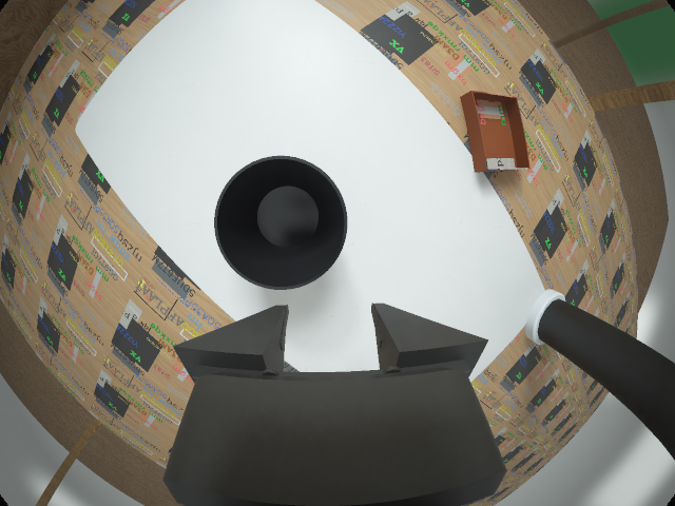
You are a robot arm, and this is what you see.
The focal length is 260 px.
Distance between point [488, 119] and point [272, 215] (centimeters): 27.6
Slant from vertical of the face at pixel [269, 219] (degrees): 90
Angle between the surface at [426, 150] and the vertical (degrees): 90
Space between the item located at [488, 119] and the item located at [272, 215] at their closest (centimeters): 17.1
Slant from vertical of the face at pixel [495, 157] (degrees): 90
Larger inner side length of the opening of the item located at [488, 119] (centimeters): 8.9
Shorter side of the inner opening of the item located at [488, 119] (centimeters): 7.2
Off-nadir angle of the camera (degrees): 13
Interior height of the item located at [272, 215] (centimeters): 7.8
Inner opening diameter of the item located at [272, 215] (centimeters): 8.8
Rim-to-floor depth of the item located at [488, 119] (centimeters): 2.3
